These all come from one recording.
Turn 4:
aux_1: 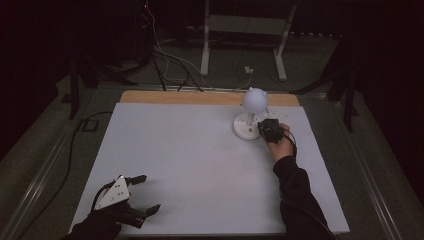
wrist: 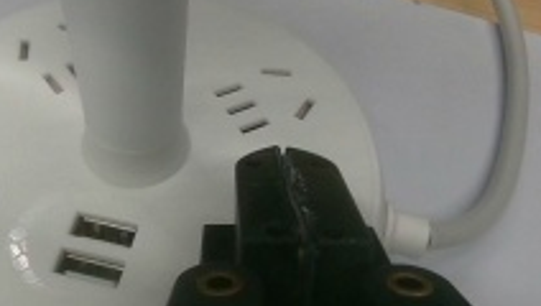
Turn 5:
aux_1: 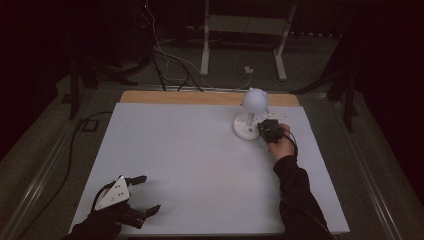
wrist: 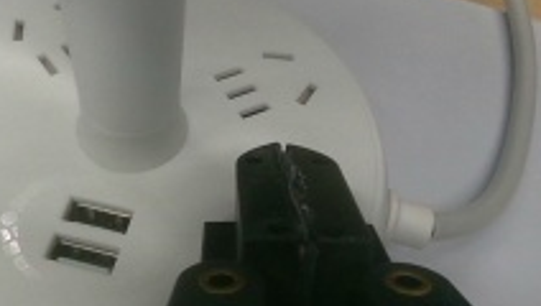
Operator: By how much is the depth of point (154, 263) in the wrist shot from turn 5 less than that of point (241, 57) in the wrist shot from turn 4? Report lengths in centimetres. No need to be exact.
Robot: 5
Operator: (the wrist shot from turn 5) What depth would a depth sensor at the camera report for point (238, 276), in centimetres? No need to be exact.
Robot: 7
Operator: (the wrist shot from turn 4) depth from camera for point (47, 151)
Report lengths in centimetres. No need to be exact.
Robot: 12
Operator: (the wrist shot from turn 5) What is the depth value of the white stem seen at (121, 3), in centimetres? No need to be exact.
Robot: 9
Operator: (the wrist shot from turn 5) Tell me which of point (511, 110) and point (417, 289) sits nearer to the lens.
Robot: point (417, 289)
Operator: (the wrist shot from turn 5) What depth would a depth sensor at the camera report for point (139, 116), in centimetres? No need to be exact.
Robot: 11
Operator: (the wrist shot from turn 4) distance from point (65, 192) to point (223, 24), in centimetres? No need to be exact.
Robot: 7
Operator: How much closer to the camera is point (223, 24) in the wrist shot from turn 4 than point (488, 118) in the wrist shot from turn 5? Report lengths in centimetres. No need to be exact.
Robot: 3
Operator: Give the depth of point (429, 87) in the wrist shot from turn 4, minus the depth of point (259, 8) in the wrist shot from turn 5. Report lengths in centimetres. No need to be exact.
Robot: 4
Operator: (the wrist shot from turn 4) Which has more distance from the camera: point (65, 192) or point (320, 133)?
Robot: point (320, 133)
